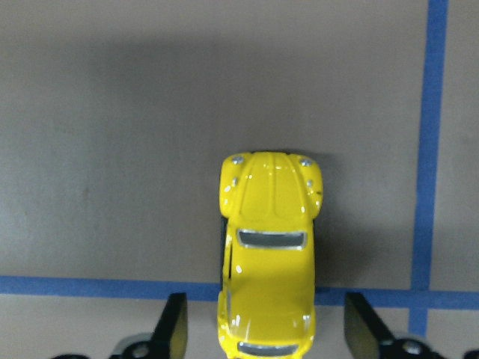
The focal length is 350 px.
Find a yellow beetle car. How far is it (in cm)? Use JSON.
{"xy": [270, 190], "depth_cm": 16.1}
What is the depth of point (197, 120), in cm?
18.8
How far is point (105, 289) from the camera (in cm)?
19.5
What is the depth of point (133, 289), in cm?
19.5
